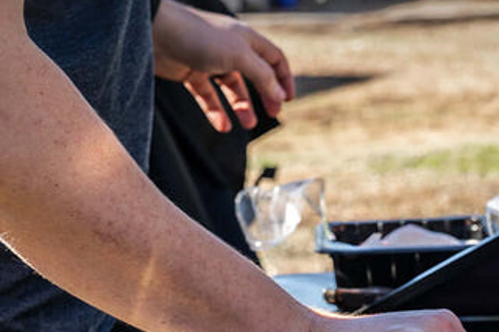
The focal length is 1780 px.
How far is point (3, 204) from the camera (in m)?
1.221
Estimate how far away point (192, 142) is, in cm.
241.7
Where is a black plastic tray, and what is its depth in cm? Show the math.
Pixel: (392, 257)
Edges: (317, 251), (485, 234)
Apparent size = √((485 − 317)² + (251 − 234)²) = 169 px
True size ≈ 16.8 cm
Depth = focal length × true size / apparent size = 1780 × 16.8 / 169 = 176.9 cm
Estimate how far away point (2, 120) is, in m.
1.211
